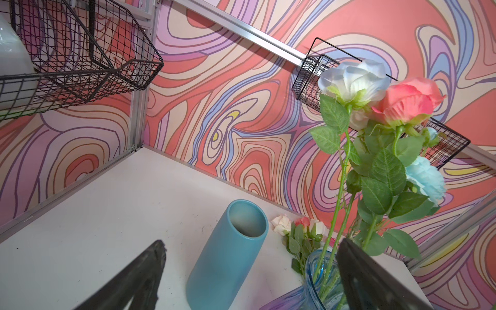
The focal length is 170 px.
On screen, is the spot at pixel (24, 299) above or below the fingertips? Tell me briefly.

The spot at pixel (24, 299) appears below the fingertips in the image.

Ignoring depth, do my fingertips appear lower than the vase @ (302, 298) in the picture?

No.

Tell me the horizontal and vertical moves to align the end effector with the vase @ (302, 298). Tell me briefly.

It needs 77 millimetres to the right and 200 millimetres down.

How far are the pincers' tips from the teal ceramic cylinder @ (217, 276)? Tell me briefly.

The gap is 223 millimetres.

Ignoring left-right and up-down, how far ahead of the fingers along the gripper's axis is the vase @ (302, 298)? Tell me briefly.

72 millimetres along the approach axis.

